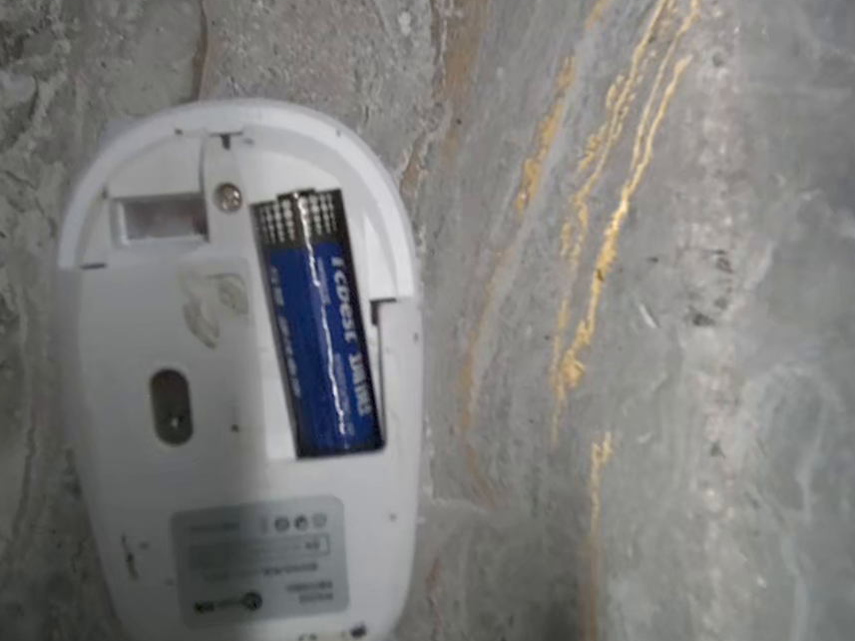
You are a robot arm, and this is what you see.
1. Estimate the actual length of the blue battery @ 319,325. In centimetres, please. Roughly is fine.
4 cm
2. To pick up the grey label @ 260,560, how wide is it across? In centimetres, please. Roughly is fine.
2 cm
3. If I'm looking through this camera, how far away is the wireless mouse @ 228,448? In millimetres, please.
111 mm
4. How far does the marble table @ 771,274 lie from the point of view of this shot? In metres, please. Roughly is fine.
0.13 m
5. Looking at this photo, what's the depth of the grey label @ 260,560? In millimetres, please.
114 mm
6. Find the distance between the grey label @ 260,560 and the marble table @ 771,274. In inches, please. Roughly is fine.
4 in
